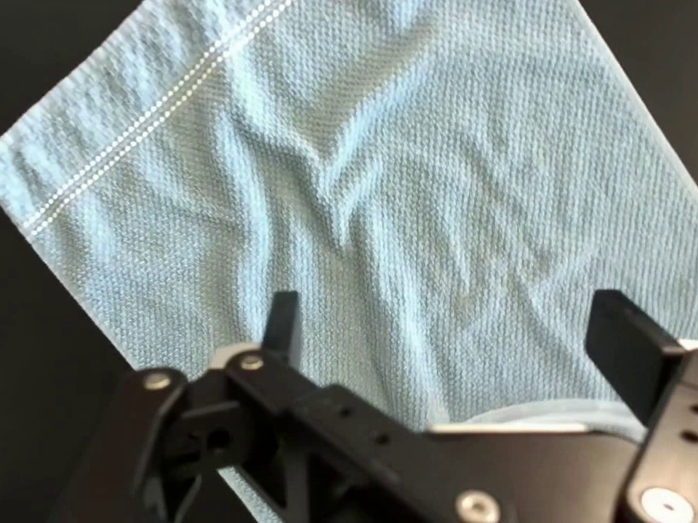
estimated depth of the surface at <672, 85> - 36.2 centimeters.
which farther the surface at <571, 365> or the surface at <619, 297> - The surface at <571, 365>.
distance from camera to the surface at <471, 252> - 38.9 centimeters.
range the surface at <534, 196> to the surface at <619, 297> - 24.3 centimeters.
